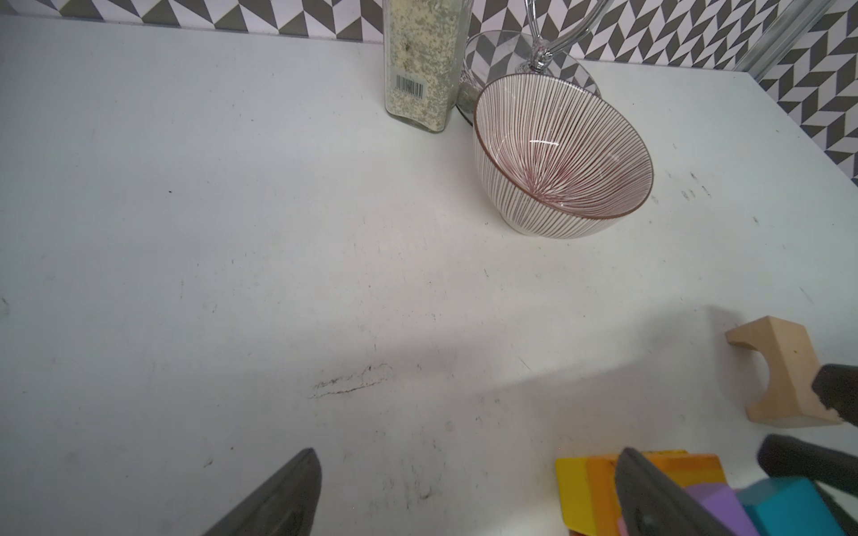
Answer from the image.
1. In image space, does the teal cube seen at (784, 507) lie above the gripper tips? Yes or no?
No
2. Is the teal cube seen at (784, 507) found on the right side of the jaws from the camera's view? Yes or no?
Yes
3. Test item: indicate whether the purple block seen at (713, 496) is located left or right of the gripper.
Right
